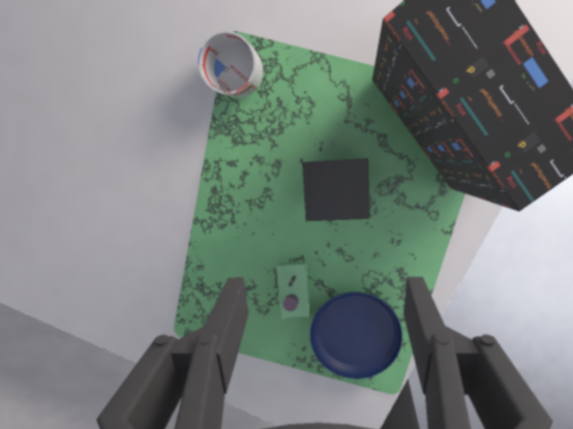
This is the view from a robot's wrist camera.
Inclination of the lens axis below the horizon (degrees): 78°
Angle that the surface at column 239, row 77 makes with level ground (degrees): 0°
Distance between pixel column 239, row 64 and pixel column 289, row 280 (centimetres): 23.9 centimetres
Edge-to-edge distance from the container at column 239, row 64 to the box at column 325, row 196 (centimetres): 9.7 centimetres
